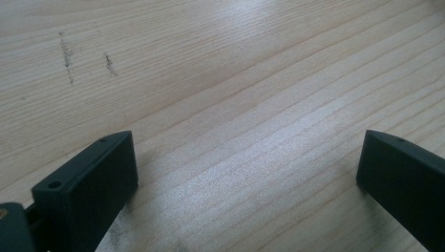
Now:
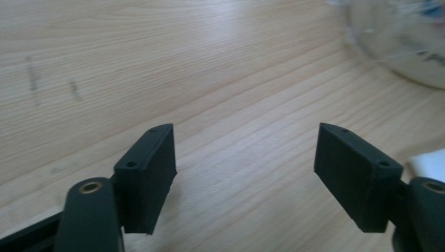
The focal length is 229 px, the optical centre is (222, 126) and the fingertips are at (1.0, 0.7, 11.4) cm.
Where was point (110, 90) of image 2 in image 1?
[148, 63]
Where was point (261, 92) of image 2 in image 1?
[326, 58]
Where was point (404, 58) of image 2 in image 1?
out of view
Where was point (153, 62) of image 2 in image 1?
[194, 29]
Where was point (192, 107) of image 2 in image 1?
[243, 78]
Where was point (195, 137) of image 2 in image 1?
[251, 112]
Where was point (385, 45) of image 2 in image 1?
out of view
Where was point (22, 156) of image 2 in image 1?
[59, 138]
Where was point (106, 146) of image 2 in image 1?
[147, 125]
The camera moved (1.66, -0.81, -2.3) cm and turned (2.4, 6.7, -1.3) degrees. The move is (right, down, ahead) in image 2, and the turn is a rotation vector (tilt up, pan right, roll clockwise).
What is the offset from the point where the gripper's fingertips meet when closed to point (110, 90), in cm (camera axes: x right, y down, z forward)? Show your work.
Same point in image 1: (148, 63)
Lens distortion: small
Without the rotation = (148, 63) rotated by (-2.4, -6.7, 1.3) degrees = (120, 69)
Disparity in y = 69 − 90 = -21 px
Pixels from centre = 69 − 126 = -57 px
Depth = (focal length × move down − pixels from centre × move ahead) / disparity = (229 × (-0.81) − (-57) × (-2.3)) / (-21) = (-185.49 − 131.1) / (-21) = -316.59 / (-21) = 15.1 cm
Right of the camera = (x − centre x) × depth / focal length = (110 − 222) × 15.1 / 229 = -7.4 cm
Down from the camera = (y − centre y) × depth / focal length = (90 − 126) × 15.1 / 229 = -2.4 cm
Offset = (right, down, depth) − fingertips = (-7.4, -2.4, 15.1) − (1.0, 0.7, 11.4) = (-8.4, -3.1, 3.7) cm
Between the fingers? no
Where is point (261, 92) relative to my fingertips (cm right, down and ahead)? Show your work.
Same point in image 1: (326, 58)
Lens distortion: small
Without the rotation = (326, 58) rotated by (-2.4, -6.7, 1.3) degrees = (296, 73)
Disparity in x = 296 − 261 = 35 px
Pixels from centre = 296 − 222 = 74 px
Depth = (focal length × move right − pixels from centre × move ahead) / disparity = (229 × 1.66 − 74 × (-2.3)) / 35 = (380.14 − (-170.2)) / 35 = 550.34 / 35 = 15.7 cm
Right of the camera = (x − centre x) × depth / focal length = (261 − 222) × 15.7 / 229 = 2.7 cm
Down from the camera = (y − centre y) × depth / focal length = (92 − 126) × 15.7 / 229 = -2.3 cm
Offset = (right, down, depth) − fingertips = (2.7, -2.3, 15.7) − (1.0, 0.7, 11.4) = (1.7, -3.0, 4.3) cm
Between the fingers? no
